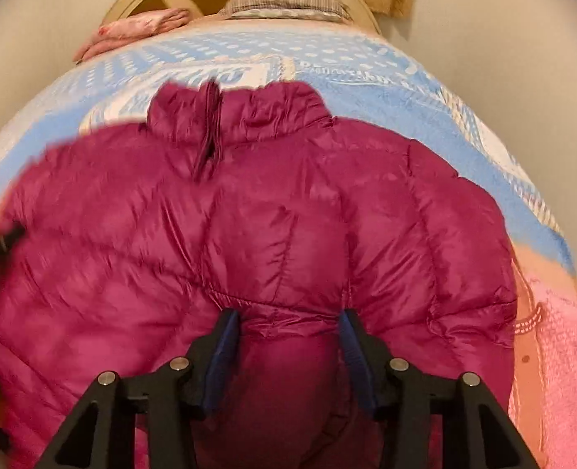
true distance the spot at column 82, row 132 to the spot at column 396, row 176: 399 mm
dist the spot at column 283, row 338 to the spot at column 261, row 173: 118 mm
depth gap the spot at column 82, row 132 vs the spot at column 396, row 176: 88 mm
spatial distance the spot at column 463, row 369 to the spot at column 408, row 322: 42 mm
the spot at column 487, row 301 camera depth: 106 mm
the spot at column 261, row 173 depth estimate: 181 mm
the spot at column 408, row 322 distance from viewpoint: 112 mm
